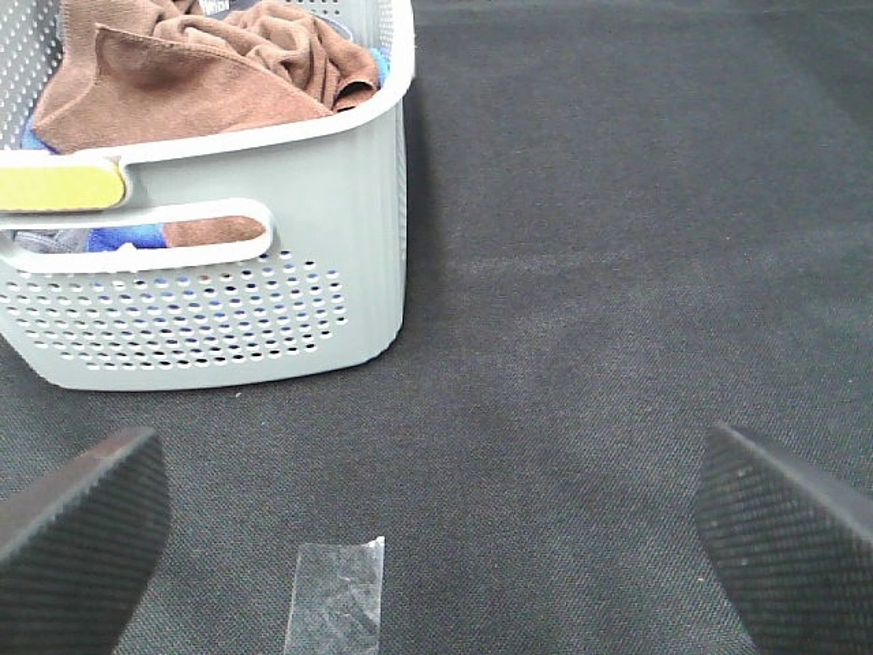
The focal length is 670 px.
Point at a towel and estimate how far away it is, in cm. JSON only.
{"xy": [206, 70], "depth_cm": 45.8}
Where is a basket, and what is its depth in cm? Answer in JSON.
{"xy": [274, 292], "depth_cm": 34.4}
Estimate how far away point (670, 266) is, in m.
0.479
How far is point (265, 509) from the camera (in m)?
0.367
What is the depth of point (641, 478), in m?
0.377
